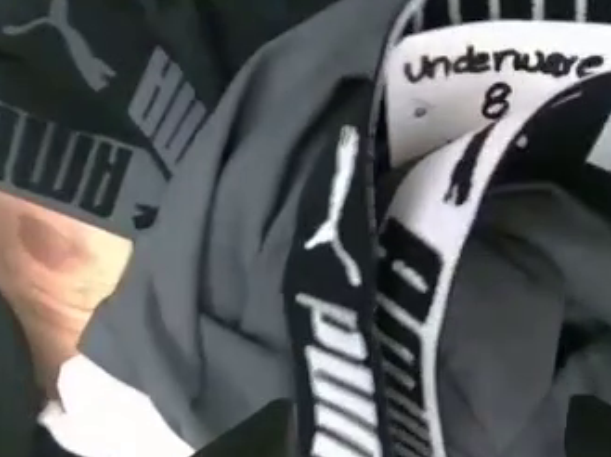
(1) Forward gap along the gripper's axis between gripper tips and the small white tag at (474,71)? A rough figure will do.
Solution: Approximately 0.04 meters
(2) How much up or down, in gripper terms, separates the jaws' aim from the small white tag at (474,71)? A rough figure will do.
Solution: 0.06 meters up
